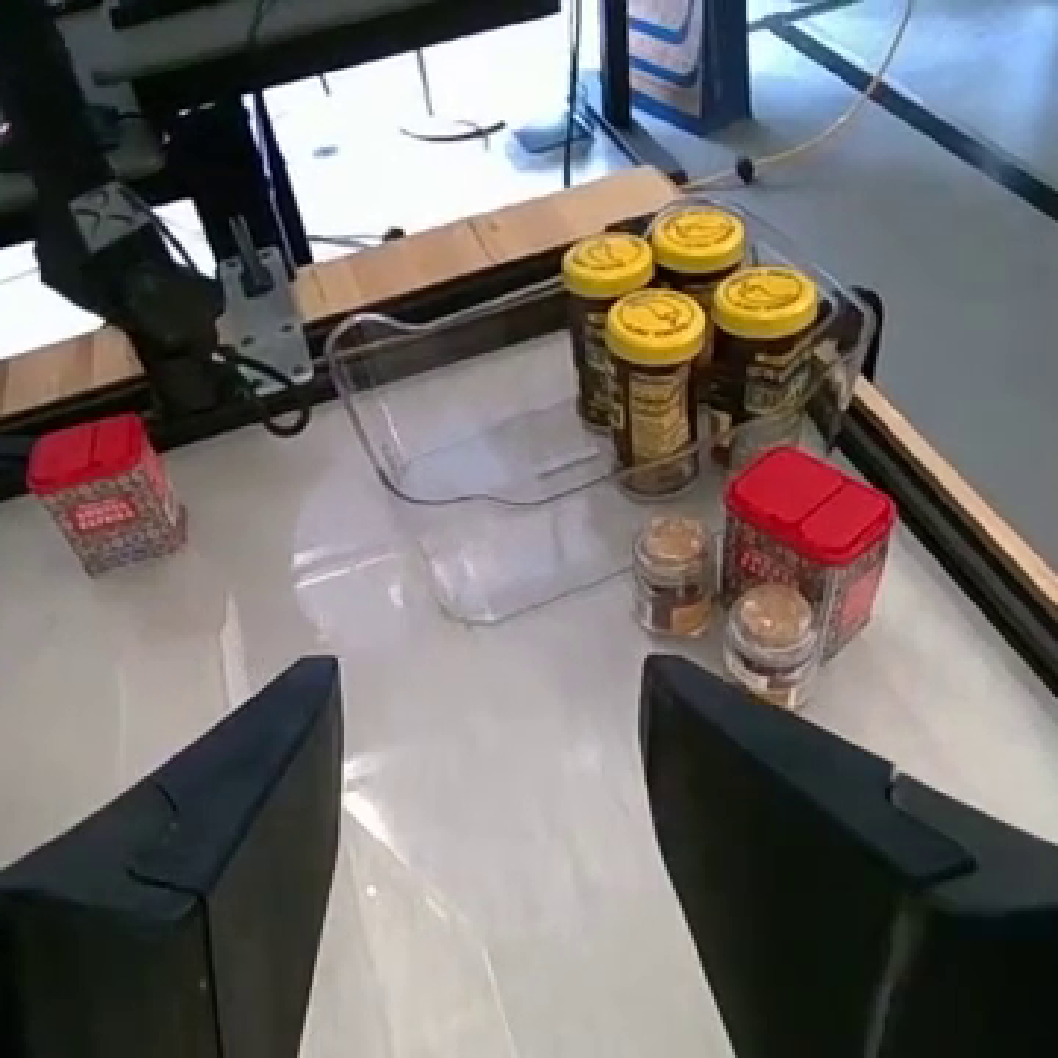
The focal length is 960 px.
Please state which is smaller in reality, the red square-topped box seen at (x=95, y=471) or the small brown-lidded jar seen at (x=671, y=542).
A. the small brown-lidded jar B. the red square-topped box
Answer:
A.
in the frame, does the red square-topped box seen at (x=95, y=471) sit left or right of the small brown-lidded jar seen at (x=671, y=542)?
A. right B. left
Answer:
B.
